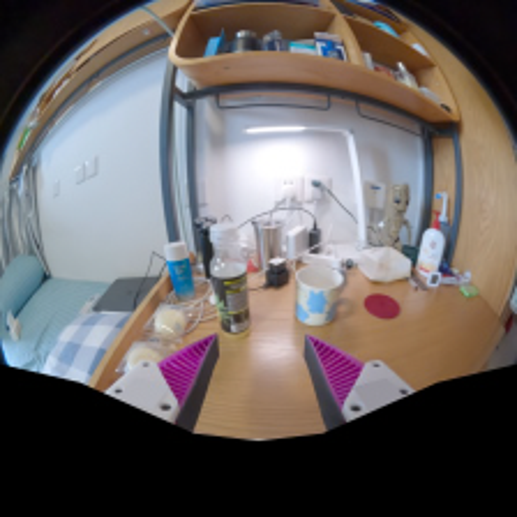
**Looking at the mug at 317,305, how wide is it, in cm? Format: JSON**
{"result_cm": 7.0}

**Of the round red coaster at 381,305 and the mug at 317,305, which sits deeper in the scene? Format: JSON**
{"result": "round red coaster"}

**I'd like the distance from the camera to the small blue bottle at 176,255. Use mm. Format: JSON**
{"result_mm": 374}

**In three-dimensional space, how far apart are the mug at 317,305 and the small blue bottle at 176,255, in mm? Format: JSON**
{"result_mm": 278}

